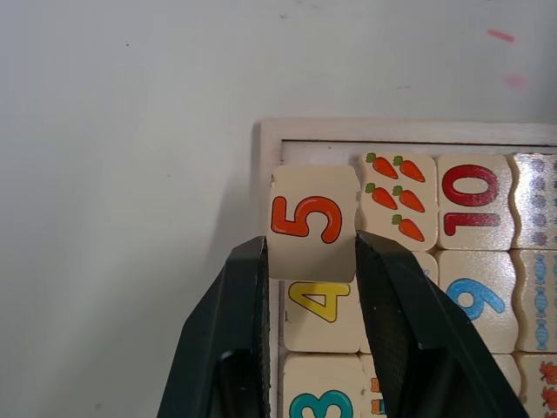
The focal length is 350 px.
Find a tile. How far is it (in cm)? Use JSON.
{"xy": [476, 221], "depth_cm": 12.2}
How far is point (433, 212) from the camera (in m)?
0.123
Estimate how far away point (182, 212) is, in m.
0.126
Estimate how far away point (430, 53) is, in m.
0.133
